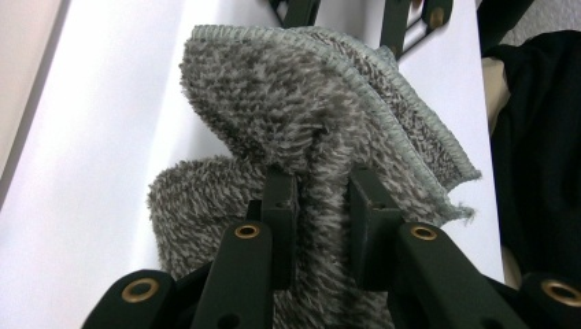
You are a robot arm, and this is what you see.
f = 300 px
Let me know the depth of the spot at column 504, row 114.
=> Roughly 11.1in.
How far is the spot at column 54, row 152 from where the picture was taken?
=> Depth: 7.6in.
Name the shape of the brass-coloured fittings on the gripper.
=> Round, ring-like
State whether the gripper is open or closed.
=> Partly open
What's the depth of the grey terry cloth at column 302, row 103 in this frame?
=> Somewhere near 3.5in.
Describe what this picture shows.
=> A dark gripper is positioned over a fuzzy grey cloth lying crumpled on a white surface, with dark fabric off to the right.
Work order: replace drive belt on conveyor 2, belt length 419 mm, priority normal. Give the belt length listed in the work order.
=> 419 mm
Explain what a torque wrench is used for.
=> A torque wrench is used to tighten a bolt or nut to a specific torque.
